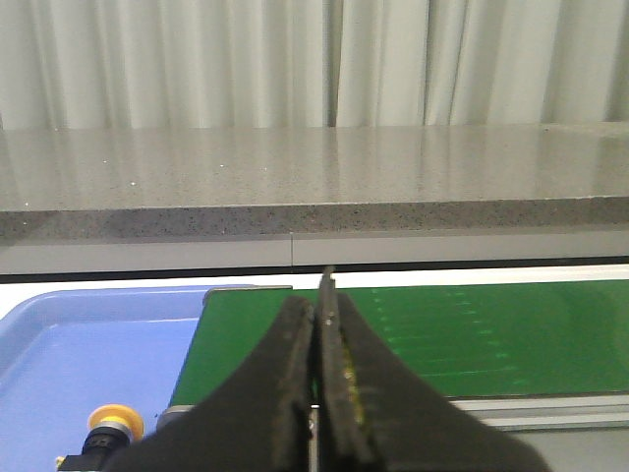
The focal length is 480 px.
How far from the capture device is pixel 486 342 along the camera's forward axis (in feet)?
1.177

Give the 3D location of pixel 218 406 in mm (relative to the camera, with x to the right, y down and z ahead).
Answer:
(-13, 26, 67)

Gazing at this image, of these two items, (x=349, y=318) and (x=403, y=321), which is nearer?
(x=349, y=318)

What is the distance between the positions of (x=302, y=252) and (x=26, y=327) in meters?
0.302

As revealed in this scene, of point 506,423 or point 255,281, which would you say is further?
point 255,281

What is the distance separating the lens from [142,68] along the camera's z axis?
3.466 feet

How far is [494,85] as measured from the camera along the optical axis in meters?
1.082

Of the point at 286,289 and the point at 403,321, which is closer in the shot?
the point at 403,321

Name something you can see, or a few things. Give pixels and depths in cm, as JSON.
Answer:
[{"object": "button", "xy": [111, 429], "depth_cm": 32.7}, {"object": "blue tray", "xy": [59, 365], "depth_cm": 43.7}, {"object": "green belt", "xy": [472, 335], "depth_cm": 36.7}]

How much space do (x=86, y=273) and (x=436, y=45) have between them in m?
0.830

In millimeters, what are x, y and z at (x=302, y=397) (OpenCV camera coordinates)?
(-2, 27, 71)

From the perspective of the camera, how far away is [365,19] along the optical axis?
1.028 m

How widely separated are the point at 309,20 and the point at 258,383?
1.046m

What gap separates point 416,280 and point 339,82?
0.609 m

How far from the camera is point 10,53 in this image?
1.010 meters

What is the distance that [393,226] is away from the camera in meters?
0.603

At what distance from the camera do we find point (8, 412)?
384mm

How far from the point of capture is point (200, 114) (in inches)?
43.37
